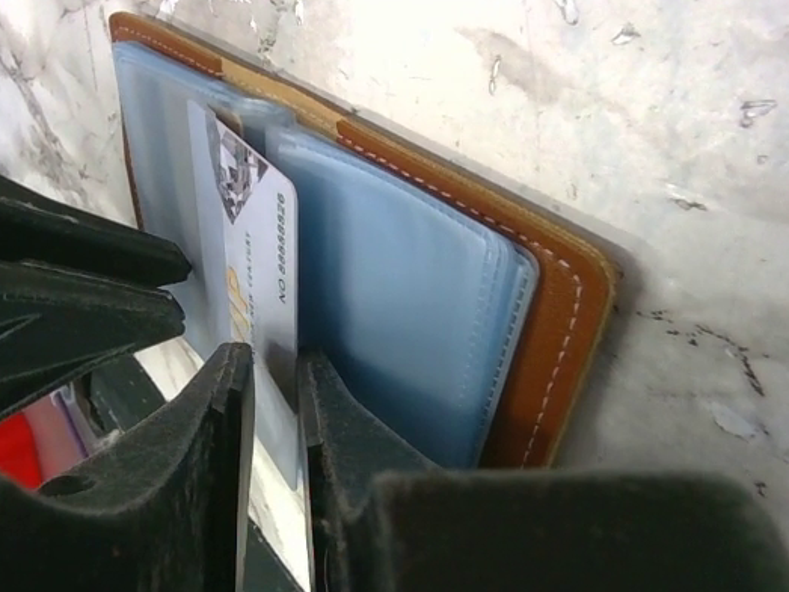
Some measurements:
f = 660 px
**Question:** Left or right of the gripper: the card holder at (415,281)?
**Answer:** right

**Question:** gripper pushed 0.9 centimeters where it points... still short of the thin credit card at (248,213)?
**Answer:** yes

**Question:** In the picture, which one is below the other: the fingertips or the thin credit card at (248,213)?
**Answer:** the fingertips

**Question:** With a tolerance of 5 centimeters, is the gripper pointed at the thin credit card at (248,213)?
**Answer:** yes

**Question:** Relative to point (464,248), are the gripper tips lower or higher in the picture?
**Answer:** lower

